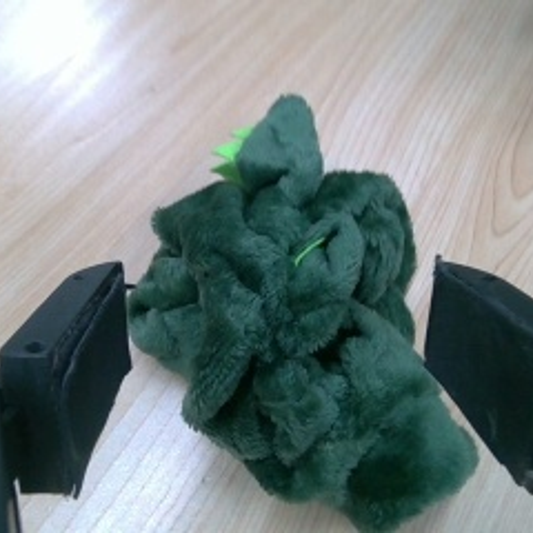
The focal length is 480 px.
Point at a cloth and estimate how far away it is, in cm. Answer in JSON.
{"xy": [289, 323], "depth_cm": 14.6}
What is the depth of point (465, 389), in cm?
9.0
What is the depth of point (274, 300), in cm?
14.4
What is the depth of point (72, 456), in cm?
7.2
